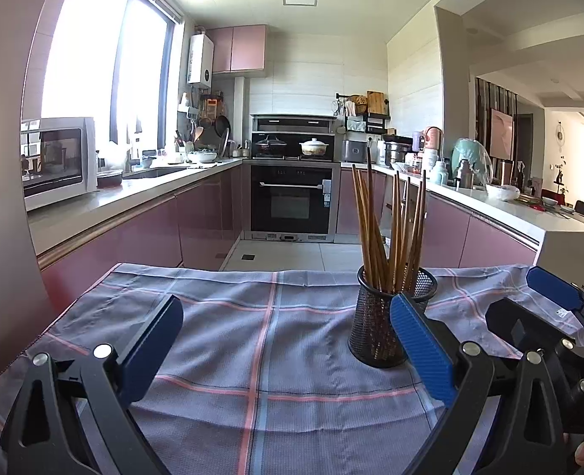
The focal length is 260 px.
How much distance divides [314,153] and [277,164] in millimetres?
415

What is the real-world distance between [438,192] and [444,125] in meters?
0.76

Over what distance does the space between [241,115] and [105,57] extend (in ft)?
5.72

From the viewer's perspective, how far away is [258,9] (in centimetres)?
174.2

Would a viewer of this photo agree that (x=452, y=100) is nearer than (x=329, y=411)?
No

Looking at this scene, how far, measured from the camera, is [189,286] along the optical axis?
38.7 centimetres

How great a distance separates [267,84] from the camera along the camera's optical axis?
8.408 ft

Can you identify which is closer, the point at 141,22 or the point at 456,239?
the point at 456,239

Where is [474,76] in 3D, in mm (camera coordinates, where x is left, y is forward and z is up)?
(-2590, 2400, 2186)

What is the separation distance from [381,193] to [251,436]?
227.1 cm

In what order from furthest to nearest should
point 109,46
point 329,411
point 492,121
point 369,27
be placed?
point 492,121 → point 369,27 → point 109,46 → point 329,411

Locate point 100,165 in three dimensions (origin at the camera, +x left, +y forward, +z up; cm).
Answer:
(104.6, 108.8, 37.8)

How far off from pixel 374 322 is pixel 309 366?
86 millimetres

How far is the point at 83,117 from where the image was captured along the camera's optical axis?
531mm

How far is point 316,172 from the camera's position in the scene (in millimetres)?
2354

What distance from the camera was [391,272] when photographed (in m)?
0.28

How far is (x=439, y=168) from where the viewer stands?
1.42m

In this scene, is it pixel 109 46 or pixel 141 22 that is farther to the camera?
pixel 141 22

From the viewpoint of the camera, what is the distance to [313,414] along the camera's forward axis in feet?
0.66

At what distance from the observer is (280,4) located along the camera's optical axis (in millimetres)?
1656

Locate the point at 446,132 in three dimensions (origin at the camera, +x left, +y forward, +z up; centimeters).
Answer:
(-115.0, 155.0, 75.5)

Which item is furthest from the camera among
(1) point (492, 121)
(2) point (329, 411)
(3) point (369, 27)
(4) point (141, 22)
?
(1) point (492, 121)

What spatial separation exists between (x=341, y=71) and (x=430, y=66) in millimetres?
1225
